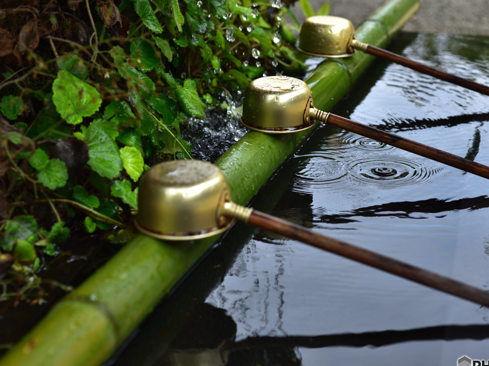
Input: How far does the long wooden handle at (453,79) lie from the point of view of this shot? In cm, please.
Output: 119.5
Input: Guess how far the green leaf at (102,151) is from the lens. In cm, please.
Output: 85.9
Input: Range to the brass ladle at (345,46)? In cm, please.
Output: 126.0
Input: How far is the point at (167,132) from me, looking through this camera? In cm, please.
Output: 98.7
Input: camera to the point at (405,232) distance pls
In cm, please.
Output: 90.1
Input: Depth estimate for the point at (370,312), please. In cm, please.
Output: 80.2
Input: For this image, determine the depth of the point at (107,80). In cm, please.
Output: 92.0
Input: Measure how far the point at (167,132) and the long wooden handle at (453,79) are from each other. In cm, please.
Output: 45.1
